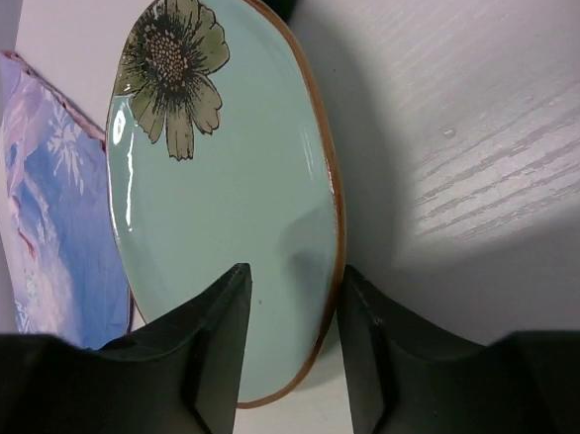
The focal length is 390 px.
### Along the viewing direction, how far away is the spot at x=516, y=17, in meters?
About 0.102 m

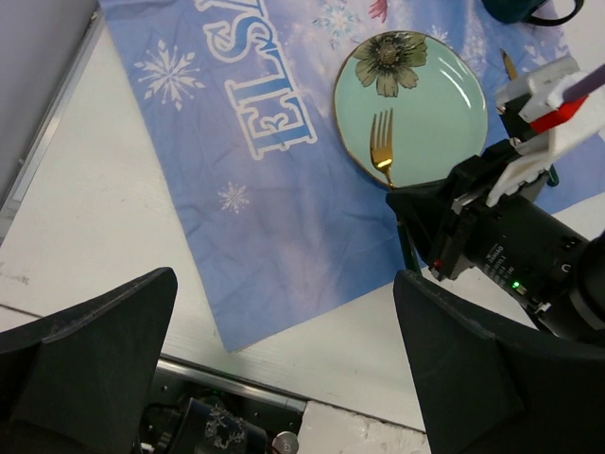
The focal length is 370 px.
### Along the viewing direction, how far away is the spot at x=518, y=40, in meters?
About 0.492 m

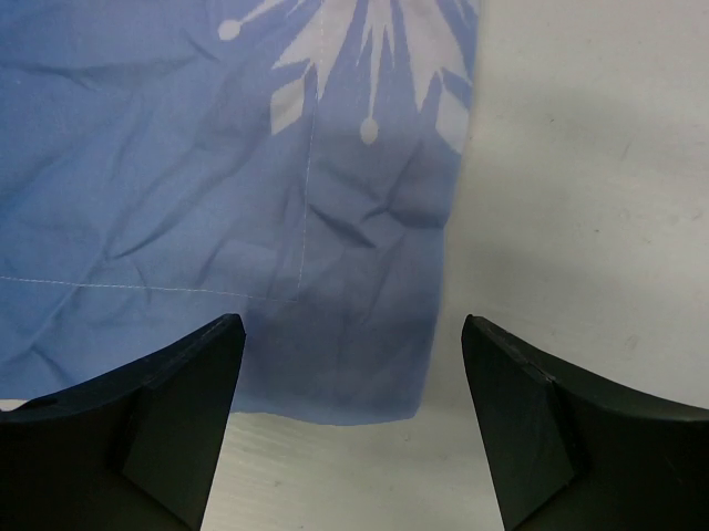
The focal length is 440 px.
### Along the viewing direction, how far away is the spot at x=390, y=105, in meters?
About 0.143 m

